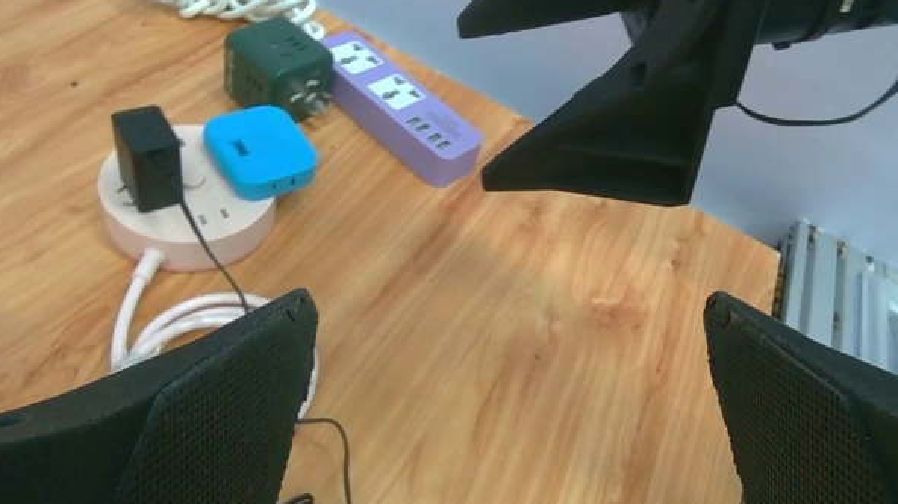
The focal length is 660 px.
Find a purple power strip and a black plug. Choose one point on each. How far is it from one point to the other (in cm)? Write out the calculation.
Purple power strip: pixel (383, 99), depth: about 50.5 cm
Black plug: pixel (147, 144), depth: about 34.7 cm
Difference across the image: about 11.0 cm
Depth difference = 50.5 - 34.7 = 15.8 cm
Straight-line distance = sqrt(difference across the image^2 + depth difference^2) = sqrt(11.0^2 + 15.8^2) = 19.3 cm
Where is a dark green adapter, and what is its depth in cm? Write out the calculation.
Position in the image: (277, 59)
Opposite edges: (224, 69), (332, 69)
Size in the image = 332 - 224 = 108 px
Physical size: about 7.6 cm
Depth = focal length * physical size / size in the image = 660 * 7.6 / 108 = 46.4 cm
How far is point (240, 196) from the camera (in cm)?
40.1
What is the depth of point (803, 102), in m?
0.558
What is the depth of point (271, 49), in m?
0.464
